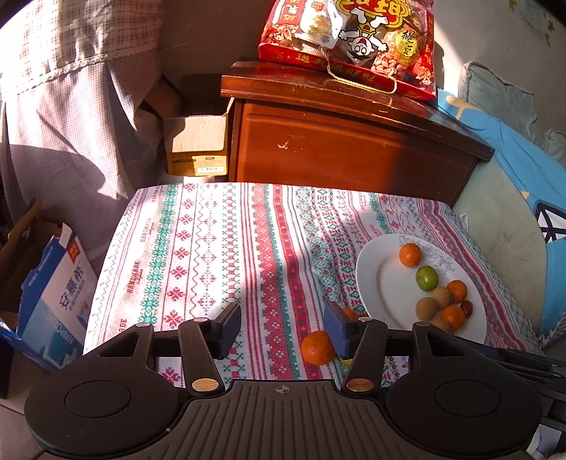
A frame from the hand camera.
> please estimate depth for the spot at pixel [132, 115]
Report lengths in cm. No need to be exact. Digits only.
36
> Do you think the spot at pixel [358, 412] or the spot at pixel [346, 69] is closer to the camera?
spot at pixel [358, 412]
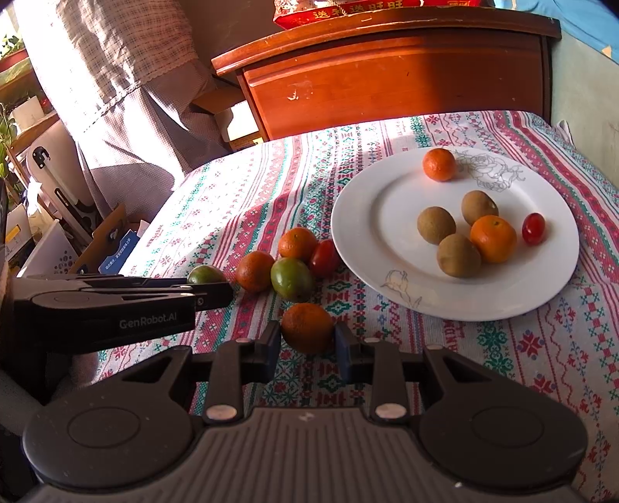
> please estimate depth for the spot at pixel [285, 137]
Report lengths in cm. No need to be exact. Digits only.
41
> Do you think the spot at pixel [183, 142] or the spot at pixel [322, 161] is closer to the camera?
spot at pixel [322, 161]
